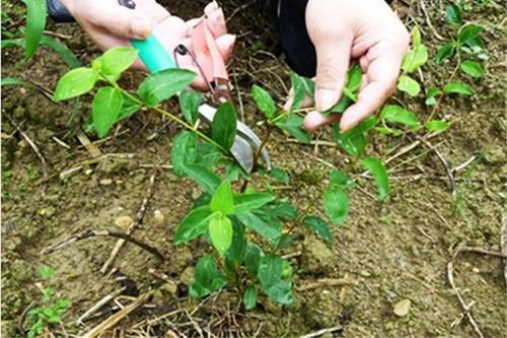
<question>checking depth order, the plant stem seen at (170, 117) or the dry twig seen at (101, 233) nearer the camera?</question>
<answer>The plant stem, it seems.</answer>
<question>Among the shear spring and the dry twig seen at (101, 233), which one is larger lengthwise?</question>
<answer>the dry twig</answer>
